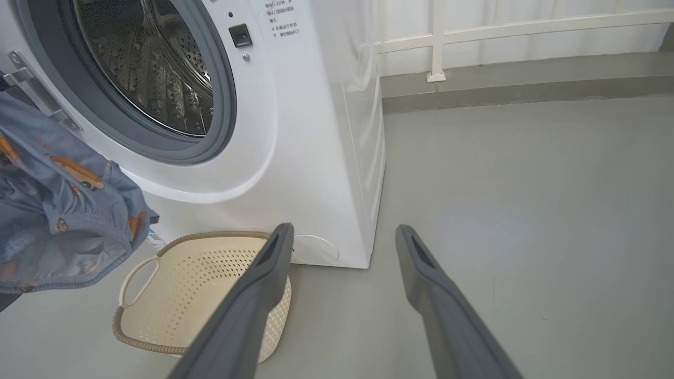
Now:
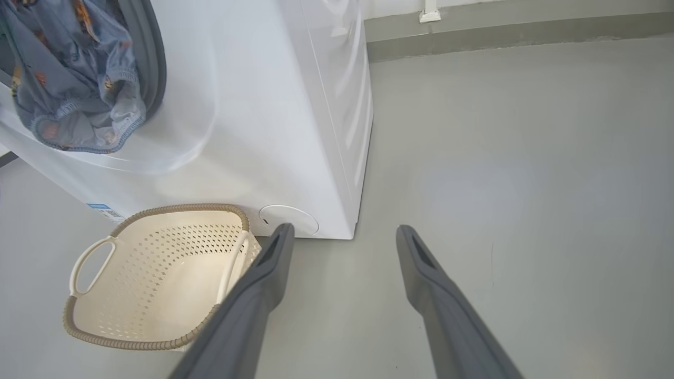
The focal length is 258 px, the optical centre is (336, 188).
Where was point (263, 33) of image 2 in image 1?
[316, 106]
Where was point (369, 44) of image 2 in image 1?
[384, 99]
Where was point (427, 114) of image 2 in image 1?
[435, 161]
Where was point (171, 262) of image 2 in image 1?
[202, 283]
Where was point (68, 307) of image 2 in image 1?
[116, 316]
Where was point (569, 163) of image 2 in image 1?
[563, 208]
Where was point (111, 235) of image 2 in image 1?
[157, 254]
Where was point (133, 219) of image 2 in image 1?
[177, 242]
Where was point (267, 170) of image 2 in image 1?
[302, 204]
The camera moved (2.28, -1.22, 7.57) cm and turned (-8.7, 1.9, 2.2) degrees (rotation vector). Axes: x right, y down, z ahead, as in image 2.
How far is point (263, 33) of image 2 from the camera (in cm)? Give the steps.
Same point in image 1: (316, 106)
Lens distortion: small
Corrected for the turn = (316, 106) rotated by (8.7, -1.9, -2.2) degrees = (302, 61)
Parallax in x = 302 - 263 = 39 px
Pixels from centre = 302 - 336 = -34 px
Depth = (focal length * move right - pixels from centre * move ahead) / parallax = (258 * 2.28 - (-34) * 7.57) / 39 = (588.24 - (-257.38)) / 39 = 845.62 / 39 = 21.7 cm
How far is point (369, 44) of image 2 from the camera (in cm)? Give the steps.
Same point in image 1: (384, 99)
Lens distortion: small
Corrected for the turn = (384, 99) rotated by (8.7, -1.9, -2.2) degrees = (374, 51)
Parallax in y = 51 - 44 = 7 px, too small to triangulate
Depth ≈ 83.9 cm
